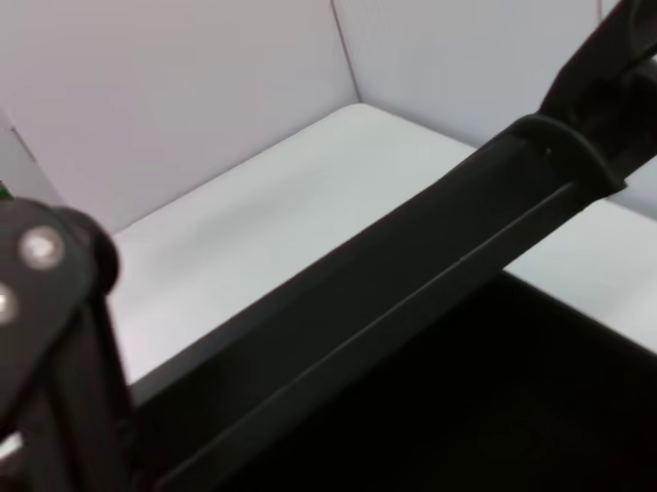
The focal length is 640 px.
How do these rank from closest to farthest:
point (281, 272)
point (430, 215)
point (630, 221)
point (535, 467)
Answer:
point (430, 215)
point (535, 467)
point (630, 221)
point (281, 272)

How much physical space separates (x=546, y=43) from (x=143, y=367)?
1.502 ft

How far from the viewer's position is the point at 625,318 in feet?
1.437

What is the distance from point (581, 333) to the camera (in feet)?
1.165

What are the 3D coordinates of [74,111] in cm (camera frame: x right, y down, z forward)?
(-27.1, -14.8, 73.5)

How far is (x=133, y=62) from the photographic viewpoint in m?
0.741

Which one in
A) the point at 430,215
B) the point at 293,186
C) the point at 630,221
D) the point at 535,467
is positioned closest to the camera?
the point at 430,215

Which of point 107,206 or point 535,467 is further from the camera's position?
point 107,206

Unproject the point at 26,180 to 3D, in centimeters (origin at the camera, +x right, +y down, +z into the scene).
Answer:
(-33.2, -6.9, 74.7)

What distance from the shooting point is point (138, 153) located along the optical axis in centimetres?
80.1

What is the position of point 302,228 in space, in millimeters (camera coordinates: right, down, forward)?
(-10, -13, 685)

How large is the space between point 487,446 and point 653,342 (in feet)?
0.431

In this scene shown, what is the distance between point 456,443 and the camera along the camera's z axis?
0.397m

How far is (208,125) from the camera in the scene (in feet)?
2.724

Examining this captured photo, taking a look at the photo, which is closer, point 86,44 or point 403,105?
point 86,44

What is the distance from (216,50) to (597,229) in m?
0.492

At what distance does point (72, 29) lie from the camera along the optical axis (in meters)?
0.692

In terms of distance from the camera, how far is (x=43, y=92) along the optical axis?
2.327 ft

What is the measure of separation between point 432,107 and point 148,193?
378 millimetres

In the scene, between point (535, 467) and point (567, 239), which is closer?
point (535, 467)

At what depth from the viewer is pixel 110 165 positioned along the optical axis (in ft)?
2.593

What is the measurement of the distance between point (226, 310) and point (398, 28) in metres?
0.377

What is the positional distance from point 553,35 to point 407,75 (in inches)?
10.10
